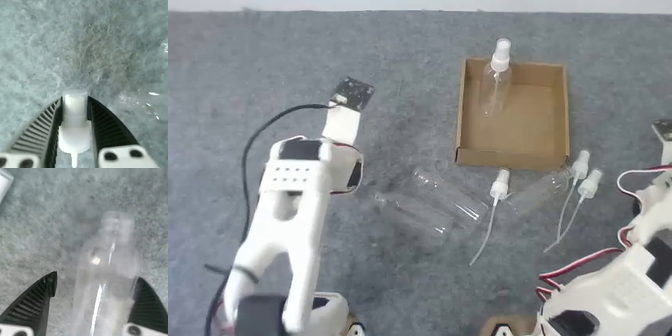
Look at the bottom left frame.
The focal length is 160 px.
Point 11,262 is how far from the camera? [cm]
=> about 14.1 centimeters
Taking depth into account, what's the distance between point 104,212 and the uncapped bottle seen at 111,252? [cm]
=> about 3.3 centimeters
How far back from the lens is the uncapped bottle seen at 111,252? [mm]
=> about 129 millimeters
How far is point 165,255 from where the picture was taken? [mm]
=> about 147 millimeters
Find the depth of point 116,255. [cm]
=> about 13.0 centimeters
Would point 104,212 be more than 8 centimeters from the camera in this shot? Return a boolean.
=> true
